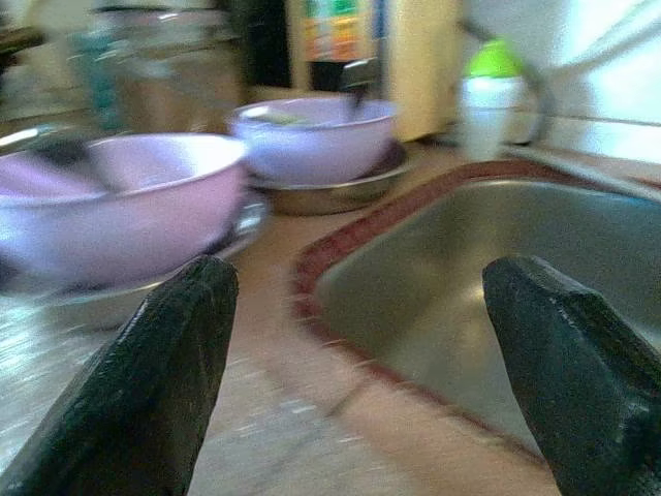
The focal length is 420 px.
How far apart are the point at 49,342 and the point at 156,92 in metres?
0.296

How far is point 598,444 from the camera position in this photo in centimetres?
6.2

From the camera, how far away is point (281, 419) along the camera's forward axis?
0.510ft

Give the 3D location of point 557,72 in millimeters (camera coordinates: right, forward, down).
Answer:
(243, 446, -182)

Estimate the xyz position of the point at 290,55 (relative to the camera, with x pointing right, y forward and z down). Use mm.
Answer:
(-44, 460, -207)

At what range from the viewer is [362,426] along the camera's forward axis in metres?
0.152

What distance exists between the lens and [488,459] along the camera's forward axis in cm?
13.9

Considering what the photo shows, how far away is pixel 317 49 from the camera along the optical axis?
17.05 inches

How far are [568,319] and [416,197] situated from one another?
304 millimetres

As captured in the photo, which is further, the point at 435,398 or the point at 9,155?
the point at 9,155

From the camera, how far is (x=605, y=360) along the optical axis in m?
0.062

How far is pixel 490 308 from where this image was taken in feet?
0.324

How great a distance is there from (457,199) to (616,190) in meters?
0.138

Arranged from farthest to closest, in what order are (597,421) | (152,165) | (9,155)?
(152,165) → (9,155) → (597,421)

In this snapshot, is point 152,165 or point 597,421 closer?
point 597,421

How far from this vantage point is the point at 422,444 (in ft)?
0.474

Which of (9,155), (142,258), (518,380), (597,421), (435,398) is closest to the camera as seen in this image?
(597,421)

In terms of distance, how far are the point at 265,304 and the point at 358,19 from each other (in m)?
0.303

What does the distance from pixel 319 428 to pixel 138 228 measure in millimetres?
119

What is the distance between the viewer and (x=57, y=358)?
7.43 inches

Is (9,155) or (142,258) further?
(9,155)

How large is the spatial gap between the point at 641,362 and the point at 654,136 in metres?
0.465

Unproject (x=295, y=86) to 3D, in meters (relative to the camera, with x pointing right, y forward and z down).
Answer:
(-0.039, 0.471, -0.177)
